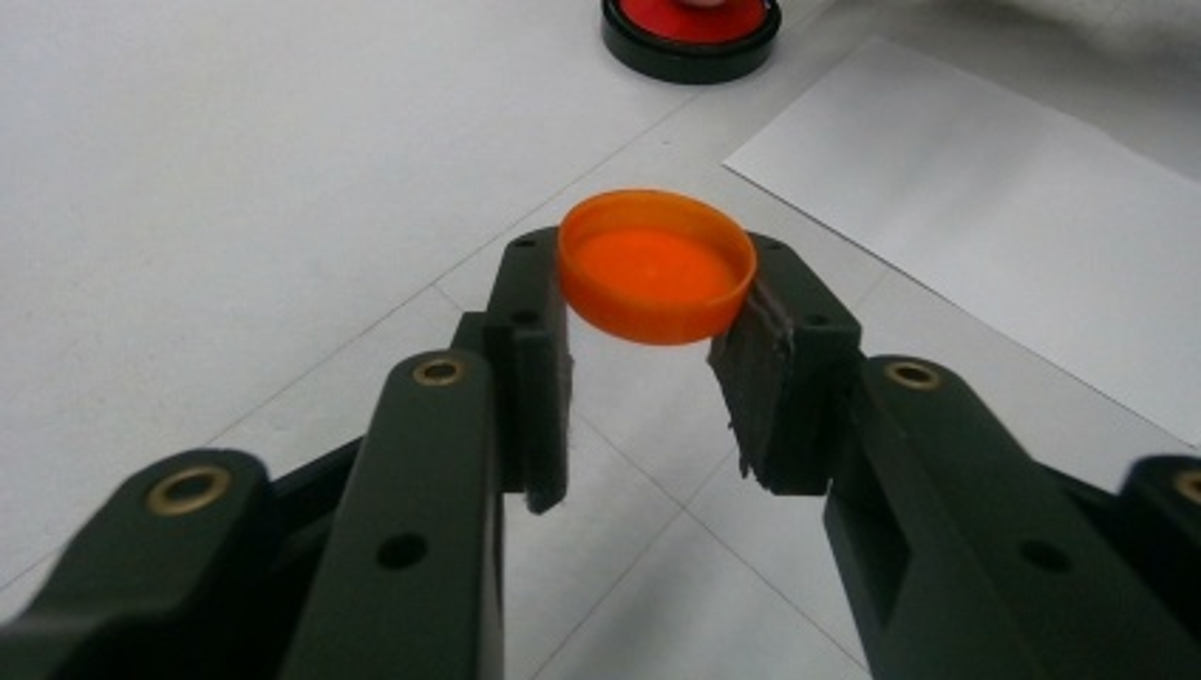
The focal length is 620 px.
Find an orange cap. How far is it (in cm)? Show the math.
Position in the image: (655, 264)
Opposite edges: (559, 267), (757, 267)
Size in the image = 757 - 559 = 198 px
Physical size ≈ 3.1 cm
Distance = focal length × physical size / size in the image = 620 × 3.1 / 198 = 9.7 cm
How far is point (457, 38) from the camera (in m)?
0.239
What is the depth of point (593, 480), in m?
0.146
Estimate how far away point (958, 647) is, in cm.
5.4
